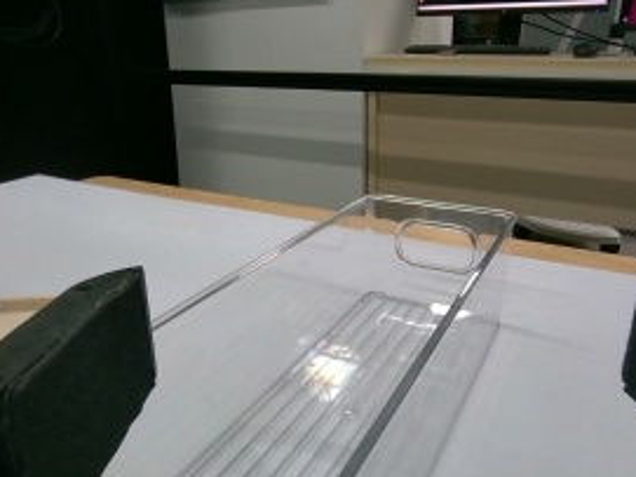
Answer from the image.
true distance the point at column 275, row 445 to the point at column 547, row 308:
0.210 metres
the point at column 83, row 27 depth:
1.523 metres
more distant: the point at column 256, row 440 or the point at column 151, row 43:
the point at column 151, row 43
line length the point at column 256, row 440 to the point at column 83, row 27:
1.611 metres
depth of the point at column 95, row 407:
0.075 metres
